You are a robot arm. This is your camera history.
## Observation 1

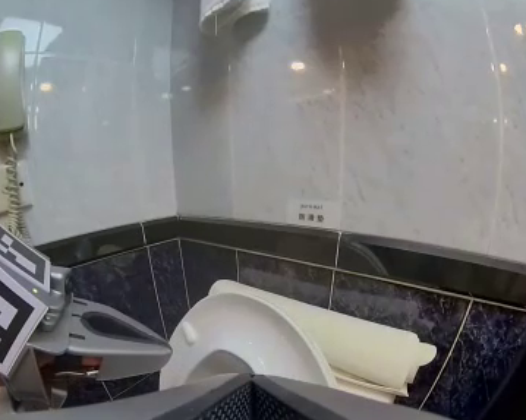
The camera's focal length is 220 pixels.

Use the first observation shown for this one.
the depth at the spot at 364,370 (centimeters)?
24.7 cm

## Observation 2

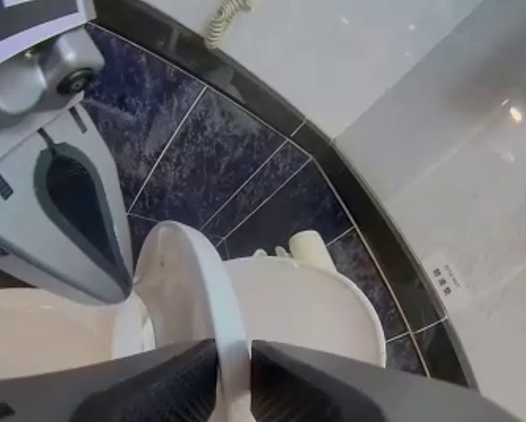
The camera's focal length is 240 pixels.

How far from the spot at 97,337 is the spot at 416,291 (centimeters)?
61.3 cm

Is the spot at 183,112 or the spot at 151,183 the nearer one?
the spot at 183,112

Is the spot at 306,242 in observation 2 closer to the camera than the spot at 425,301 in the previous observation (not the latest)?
no

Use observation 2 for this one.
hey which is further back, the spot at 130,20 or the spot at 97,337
the spot at 97,337

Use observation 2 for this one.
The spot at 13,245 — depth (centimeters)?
6.2 cm

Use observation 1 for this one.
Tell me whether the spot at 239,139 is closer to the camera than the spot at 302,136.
no

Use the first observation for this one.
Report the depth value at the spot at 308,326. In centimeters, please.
32.5 cm

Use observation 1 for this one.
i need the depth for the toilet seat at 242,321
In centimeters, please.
25.4 cm

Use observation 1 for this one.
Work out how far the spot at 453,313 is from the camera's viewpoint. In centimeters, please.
25.9 cm

